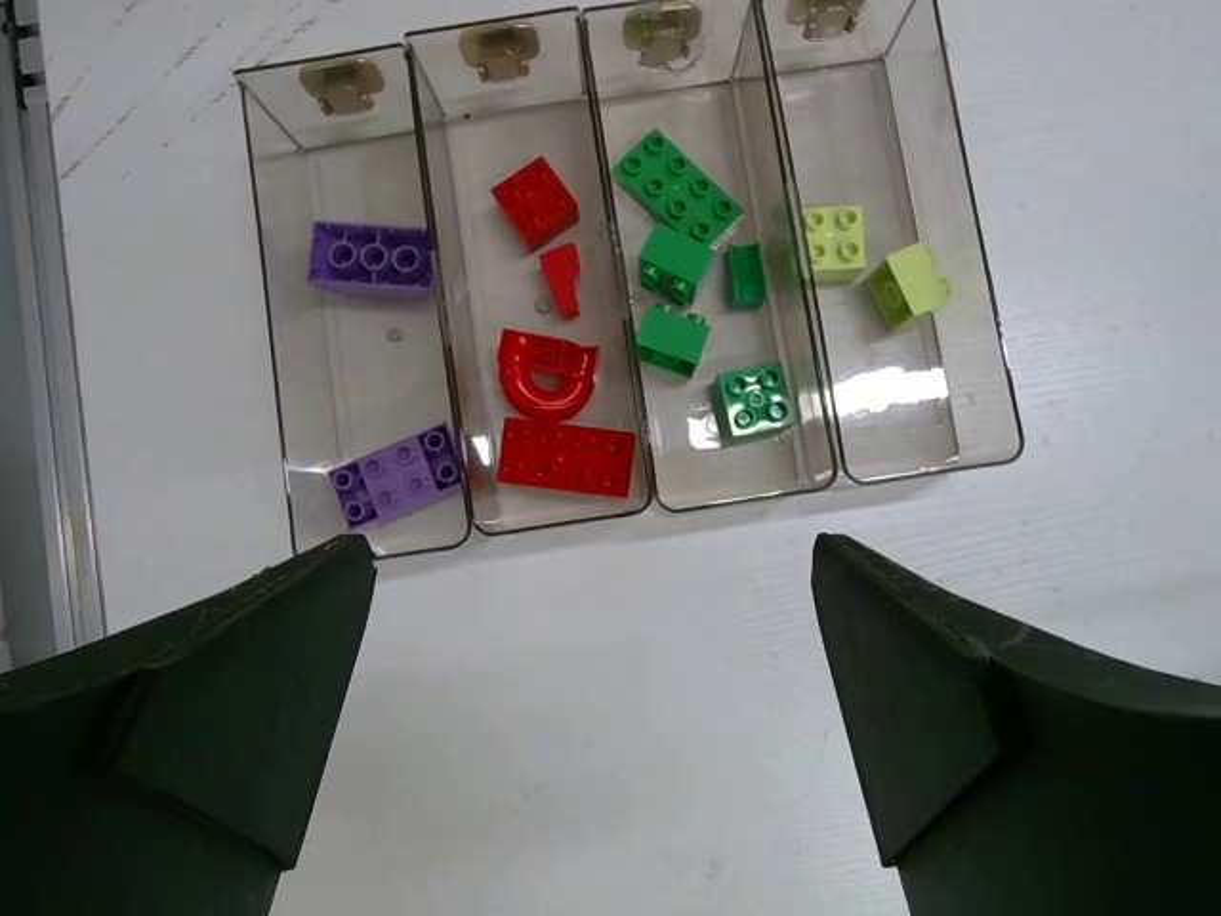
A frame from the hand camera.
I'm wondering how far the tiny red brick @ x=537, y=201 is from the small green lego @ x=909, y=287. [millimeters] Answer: 183 millimeters.
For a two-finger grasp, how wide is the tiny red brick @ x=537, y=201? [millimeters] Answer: 31 millimeters.
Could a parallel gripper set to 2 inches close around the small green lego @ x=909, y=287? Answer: Yep.
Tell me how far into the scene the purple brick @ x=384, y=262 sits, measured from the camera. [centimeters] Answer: 36.3 centimeters.
